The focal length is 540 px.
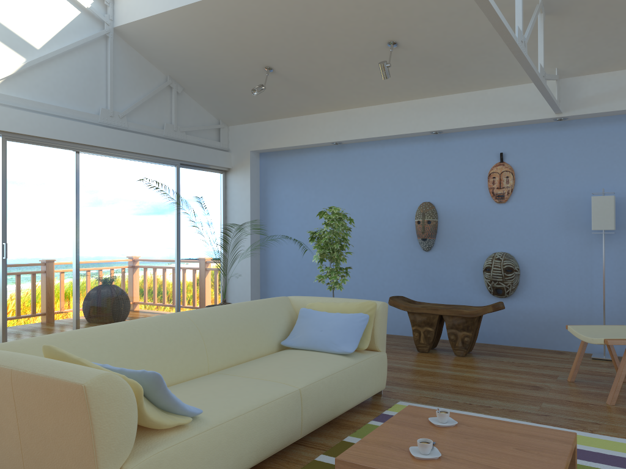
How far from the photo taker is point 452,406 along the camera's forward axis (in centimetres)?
350

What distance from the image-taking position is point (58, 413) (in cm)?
183

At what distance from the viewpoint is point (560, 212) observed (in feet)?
17.0

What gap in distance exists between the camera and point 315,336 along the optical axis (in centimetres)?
352

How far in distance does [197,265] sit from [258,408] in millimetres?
4377

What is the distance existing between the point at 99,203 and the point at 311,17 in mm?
2732

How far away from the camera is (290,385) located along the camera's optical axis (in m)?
2.79

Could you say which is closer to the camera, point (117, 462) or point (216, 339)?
point (117, 462)

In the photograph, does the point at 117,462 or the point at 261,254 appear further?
the point at 261,254

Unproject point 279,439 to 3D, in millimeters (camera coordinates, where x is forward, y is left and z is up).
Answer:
(2562, 157, -969)

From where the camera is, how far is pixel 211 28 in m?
5.25

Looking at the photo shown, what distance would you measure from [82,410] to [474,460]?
1.47 meters

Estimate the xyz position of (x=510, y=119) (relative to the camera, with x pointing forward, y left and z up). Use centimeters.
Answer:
(524, -191, 111)

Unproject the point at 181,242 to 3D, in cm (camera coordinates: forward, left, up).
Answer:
(643, 156, -10)

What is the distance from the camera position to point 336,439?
116 inches

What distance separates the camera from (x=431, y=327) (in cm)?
508

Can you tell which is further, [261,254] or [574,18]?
[261,254]

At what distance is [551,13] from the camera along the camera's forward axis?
4.30 m

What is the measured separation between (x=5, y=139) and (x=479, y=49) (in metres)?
4.19

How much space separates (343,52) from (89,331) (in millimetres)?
3691

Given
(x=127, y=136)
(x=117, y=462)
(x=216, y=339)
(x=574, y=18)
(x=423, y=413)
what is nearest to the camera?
(x=117, y=462)

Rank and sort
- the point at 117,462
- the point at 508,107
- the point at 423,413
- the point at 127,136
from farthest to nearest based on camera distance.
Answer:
the point at 127,136
the point at 508,107
the point at 423,413
the point at 117,462

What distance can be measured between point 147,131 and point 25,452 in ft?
14.6
